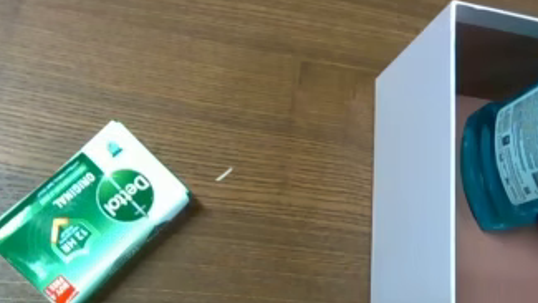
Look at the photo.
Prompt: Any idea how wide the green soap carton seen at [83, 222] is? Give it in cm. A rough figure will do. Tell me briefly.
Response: Looks like 5cm.

